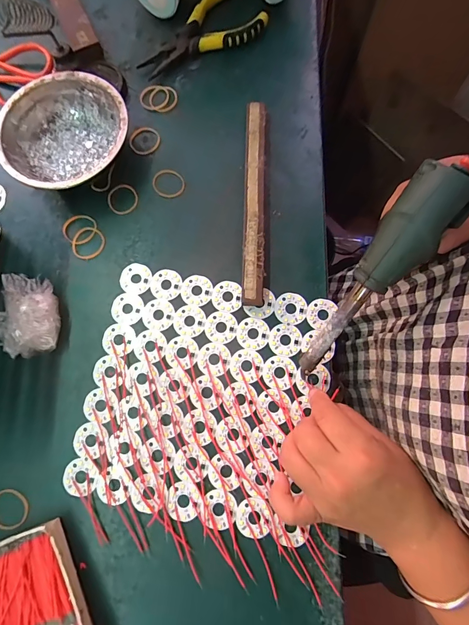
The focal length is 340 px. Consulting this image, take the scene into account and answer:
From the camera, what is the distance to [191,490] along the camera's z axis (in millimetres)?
293

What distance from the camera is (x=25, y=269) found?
1.128ft

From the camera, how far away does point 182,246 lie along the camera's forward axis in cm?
34.3

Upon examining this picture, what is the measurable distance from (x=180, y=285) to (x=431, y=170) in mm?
222

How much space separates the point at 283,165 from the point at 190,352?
21.5cm

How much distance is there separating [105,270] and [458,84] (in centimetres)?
94.1

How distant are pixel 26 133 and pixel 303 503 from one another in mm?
431

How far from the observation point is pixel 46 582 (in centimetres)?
26.8

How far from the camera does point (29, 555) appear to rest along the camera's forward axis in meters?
0.273

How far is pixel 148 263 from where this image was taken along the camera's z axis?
341 millimetres

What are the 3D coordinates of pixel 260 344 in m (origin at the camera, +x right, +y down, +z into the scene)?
(0.024, 0.029, 0.319)

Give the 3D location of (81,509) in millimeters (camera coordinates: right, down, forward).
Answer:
(-131, 169, 294)

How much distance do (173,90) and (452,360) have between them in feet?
1.253

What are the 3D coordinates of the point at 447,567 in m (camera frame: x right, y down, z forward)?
(0.144, 0.172, 0.232)

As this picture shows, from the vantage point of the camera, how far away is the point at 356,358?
0.339 meters

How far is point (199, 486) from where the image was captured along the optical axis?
293 mm

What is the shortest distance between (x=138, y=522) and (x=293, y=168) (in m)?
0.363

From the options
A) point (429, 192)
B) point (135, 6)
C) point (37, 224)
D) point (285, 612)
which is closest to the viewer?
point (429, 192)

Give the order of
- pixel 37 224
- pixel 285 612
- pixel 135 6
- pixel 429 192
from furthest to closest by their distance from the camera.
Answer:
pixel 135 6 → pixel 37 224 → pixel 285 612 → pixel 429 192

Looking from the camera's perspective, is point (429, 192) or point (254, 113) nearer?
point (429, 192)

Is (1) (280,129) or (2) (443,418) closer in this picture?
(2) (443,418)

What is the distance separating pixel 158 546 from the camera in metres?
0.286

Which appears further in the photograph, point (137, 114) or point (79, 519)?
point (137, 114)
